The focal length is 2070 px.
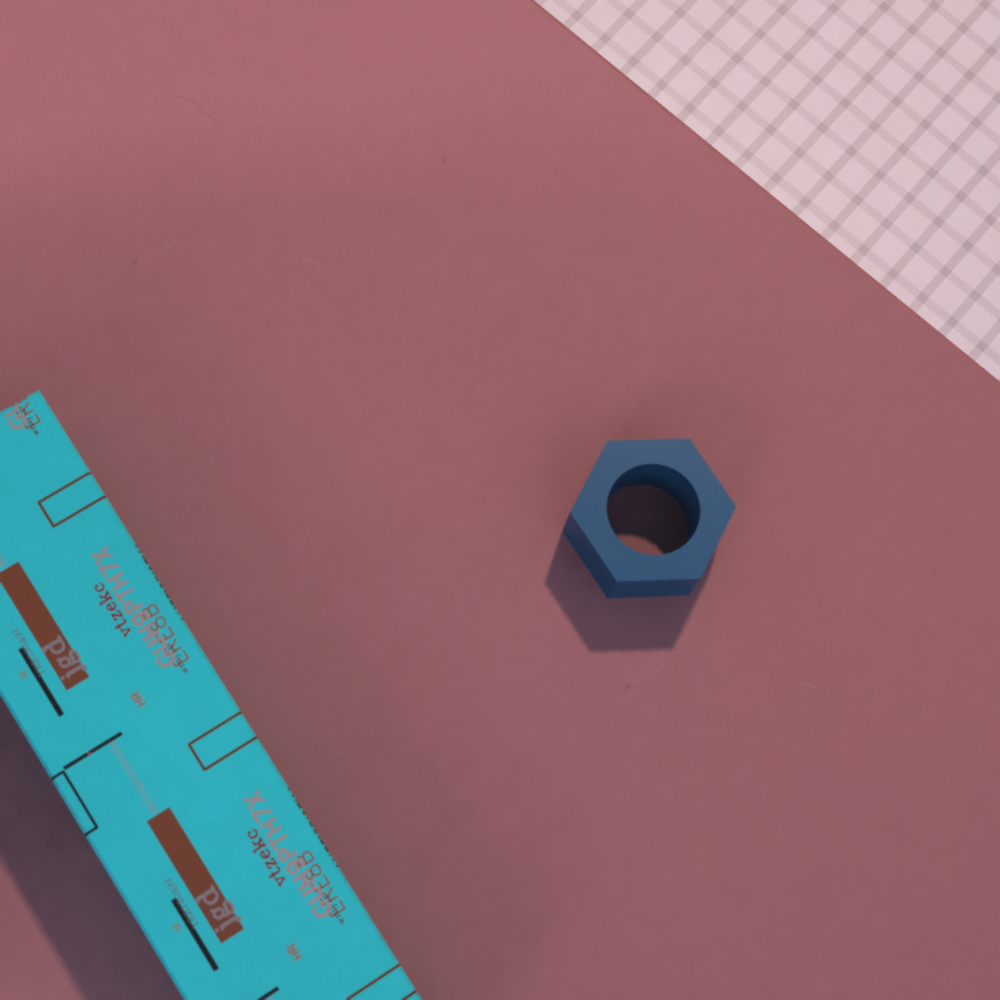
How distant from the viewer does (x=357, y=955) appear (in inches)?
19.52

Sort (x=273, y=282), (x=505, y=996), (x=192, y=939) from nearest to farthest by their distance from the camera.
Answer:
(x=192, y=939) < (x=505, y=996) < (x=273, y=282)

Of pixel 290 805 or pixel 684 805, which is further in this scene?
pixel 684 805

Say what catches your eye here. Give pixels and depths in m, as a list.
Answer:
- nut (666, 474): 0.555 m

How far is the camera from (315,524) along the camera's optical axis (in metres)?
0.558

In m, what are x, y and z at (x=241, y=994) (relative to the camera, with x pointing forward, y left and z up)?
(0.491, 0.061, -0.118)

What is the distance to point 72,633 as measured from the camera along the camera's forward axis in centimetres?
51.1

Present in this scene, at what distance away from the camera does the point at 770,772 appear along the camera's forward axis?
549 millimetres

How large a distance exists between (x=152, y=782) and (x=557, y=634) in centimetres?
11.7

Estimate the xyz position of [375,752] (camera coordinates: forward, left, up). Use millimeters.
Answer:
(543, 33, -66)

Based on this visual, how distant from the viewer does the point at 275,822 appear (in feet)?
1.649

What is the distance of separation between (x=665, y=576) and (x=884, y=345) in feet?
0.333

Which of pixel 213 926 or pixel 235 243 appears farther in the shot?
pixel 235 243

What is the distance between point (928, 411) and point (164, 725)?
0.230m

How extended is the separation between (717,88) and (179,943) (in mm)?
1265

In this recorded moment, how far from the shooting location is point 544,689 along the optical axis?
1.807ft

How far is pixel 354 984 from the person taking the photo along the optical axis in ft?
1.620

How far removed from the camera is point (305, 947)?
1.625 feet
